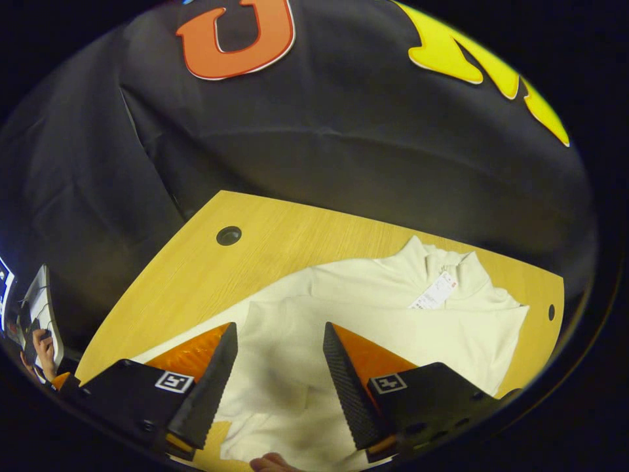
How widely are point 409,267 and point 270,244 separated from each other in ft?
0.84

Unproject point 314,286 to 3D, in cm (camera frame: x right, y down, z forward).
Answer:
(0.1, 8.7, 31.5)

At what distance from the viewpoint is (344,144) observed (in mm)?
329

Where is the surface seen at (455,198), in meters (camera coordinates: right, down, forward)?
(0.269, -0.080, 0.327)

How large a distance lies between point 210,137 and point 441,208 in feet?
1.72

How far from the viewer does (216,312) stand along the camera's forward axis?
28.5 centimetres

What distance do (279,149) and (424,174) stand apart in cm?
27.7

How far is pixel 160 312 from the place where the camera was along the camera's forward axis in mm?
272

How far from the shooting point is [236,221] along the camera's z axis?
1.424ft

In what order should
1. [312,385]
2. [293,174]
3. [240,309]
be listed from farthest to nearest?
[293,174]
[240,309]
[312,385]

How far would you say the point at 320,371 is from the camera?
0.21 metres

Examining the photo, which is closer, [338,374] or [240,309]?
[338,374]

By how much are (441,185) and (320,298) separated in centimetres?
30.3

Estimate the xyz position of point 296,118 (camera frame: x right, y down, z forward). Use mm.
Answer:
(-23, -234, 318)

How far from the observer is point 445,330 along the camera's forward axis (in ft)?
0.80

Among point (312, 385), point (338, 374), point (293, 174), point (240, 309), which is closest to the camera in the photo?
point (338, 374)

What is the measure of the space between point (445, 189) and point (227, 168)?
0.48 m

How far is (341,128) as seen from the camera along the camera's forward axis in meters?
0.31

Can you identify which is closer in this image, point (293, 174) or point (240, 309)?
point (240, 309)

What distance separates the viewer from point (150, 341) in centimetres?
22.8

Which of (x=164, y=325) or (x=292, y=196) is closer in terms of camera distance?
(x=164, y=325)

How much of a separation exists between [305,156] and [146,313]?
0.45 m

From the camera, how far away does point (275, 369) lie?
21.3 centimetres
